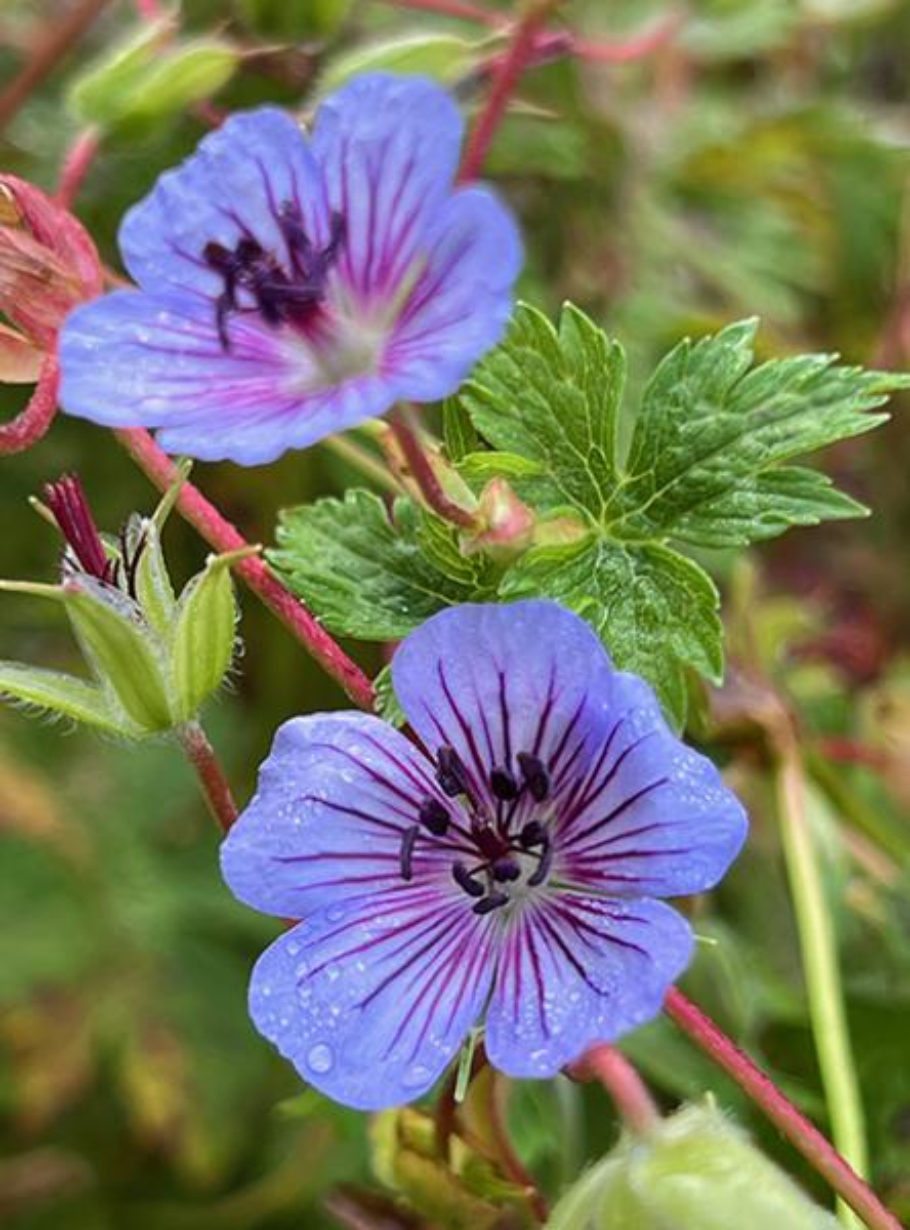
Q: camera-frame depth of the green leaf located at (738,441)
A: I'd estimate 0.189 m.
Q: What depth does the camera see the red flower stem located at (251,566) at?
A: I'd estimate 0.186 m.
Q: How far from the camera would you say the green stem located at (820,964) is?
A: About 0.214 m.
